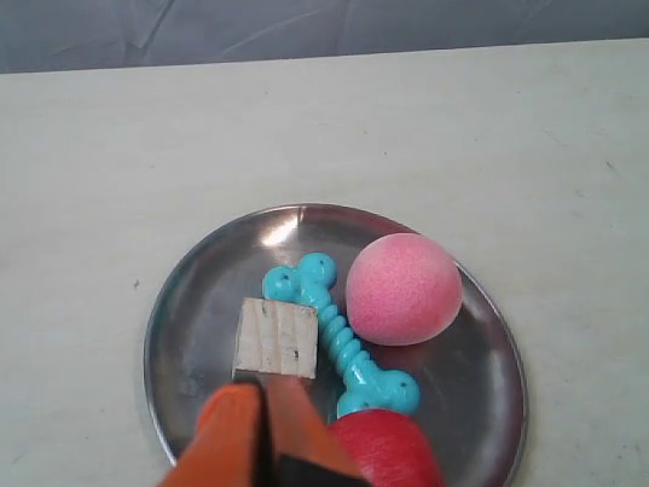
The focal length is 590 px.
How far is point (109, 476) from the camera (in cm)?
35.6
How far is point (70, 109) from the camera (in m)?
0.529
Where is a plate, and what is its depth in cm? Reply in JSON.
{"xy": [192, 322], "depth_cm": 42.0}
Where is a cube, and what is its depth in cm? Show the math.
Location: (274, 340)
Edge pixels: (236, 337), (317, 339)
Size in the image = sqrt((317 - 236)^2 + (339 - 337)^2) = 81 px
Real size: about 5.1 cm
Depth = focal length * real size / size in the image = 590 * 5.1 / 81 = 37.1 cm
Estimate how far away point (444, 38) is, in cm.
78.5
